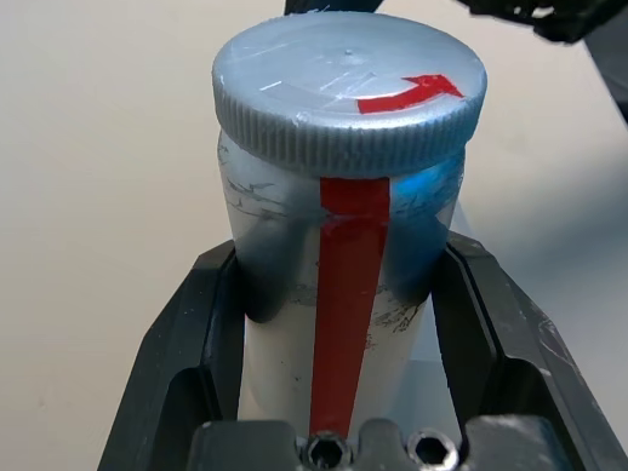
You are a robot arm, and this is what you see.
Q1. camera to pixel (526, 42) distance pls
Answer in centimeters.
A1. 43.3 cm

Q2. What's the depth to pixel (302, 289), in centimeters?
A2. 10.1 cm

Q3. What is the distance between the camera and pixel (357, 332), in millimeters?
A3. 110 mm

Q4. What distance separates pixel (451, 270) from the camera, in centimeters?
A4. 10.4 cm

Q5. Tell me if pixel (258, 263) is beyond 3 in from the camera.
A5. Yep

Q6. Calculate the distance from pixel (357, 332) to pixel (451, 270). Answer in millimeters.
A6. 25 mm

